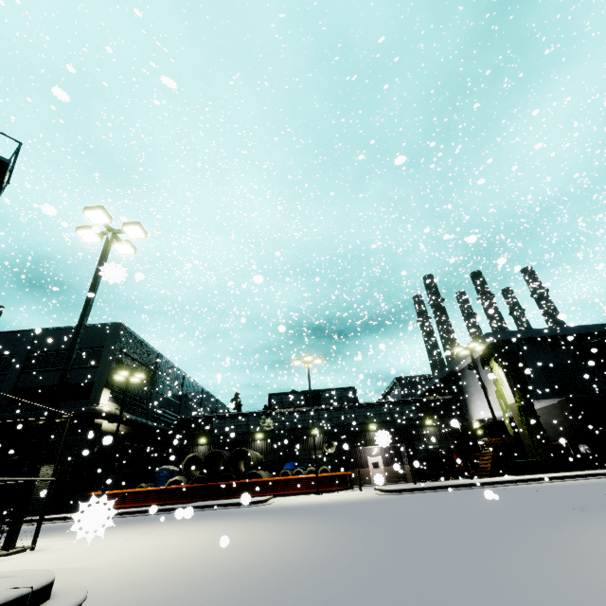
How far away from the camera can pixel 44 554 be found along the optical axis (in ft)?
21.7

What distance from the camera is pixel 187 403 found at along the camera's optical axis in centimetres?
4325

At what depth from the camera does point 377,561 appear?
445 centimetres

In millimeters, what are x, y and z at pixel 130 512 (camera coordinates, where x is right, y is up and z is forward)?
(-9989, -12124, 17516)

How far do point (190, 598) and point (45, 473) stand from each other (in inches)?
1116

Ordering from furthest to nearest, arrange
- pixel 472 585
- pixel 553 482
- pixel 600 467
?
pixel 600 467, pixel 553 482, pixel 472 585

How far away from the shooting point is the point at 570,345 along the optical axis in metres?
26.4

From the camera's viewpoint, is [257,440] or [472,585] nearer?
[472,585]

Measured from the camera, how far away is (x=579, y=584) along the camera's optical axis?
9.98 feet

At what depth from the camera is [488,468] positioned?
2328cm

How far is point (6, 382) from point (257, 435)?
2279 cm

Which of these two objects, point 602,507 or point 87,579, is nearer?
point 87,579

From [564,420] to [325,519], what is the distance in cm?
2574

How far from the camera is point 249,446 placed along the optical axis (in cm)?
3170

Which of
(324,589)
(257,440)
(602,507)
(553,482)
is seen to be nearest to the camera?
(324,589)

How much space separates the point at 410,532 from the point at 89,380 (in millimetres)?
28763

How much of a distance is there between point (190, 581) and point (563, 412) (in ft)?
99.3

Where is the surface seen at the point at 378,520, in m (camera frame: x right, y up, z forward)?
(2.09, -6.03, 8.41)

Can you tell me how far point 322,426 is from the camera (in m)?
32.4

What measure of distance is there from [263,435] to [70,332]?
2132cm

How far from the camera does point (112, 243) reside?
11711 millimetres

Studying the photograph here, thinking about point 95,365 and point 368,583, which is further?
point 95,365

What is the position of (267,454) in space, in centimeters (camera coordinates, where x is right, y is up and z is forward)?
(-367, -1573, 3136)
